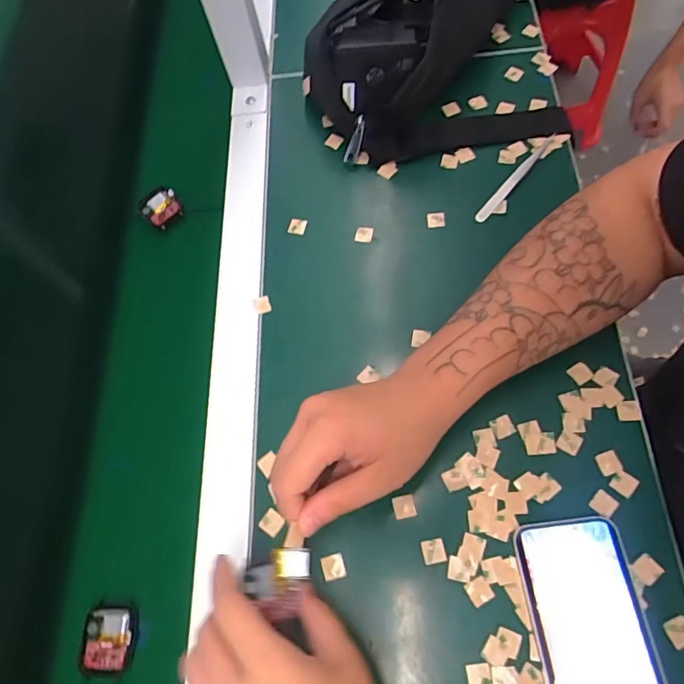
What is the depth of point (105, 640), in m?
0.356
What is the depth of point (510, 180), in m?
0.490
